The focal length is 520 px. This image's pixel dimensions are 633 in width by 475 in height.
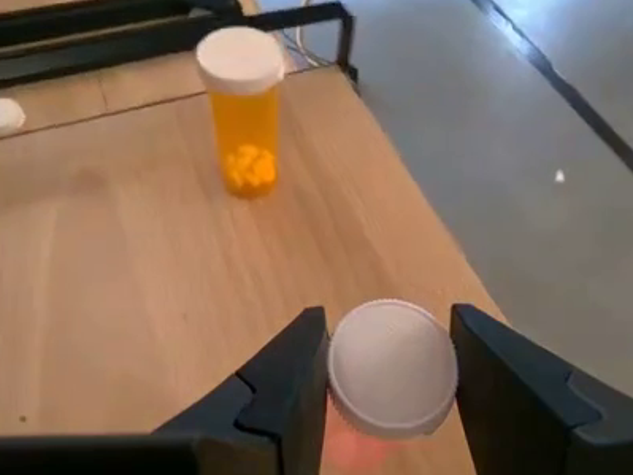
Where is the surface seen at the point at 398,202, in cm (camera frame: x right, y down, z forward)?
(3.4, -1.4, 20.8)

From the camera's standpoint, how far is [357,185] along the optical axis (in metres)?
0.212

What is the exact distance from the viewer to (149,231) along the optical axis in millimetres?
195

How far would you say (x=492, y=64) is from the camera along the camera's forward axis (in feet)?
5.912

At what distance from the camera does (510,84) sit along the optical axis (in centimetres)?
174.9

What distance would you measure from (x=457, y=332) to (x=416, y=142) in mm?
1535

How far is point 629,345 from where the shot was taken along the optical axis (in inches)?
48.93

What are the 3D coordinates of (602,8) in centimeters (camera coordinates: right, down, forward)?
(118.3, -94.6, 204.4)

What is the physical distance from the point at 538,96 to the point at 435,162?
0.526 meters

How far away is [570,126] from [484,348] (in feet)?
5.959

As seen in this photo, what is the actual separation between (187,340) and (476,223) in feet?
4.401

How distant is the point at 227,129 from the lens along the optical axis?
179 millimetres

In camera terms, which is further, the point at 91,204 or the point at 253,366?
the point at 91,204

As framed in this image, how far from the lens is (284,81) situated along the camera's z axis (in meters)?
0.244

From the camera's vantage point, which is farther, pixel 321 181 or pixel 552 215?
pixel 552 215

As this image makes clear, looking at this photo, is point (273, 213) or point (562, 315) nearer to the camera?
point (273, 213)

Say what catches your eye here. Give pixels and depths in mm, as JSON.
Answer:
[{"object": "pink bottle", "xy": [386, 369], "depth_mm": 95}]

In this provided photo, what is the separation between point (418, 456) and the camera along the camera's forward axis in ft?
0.508
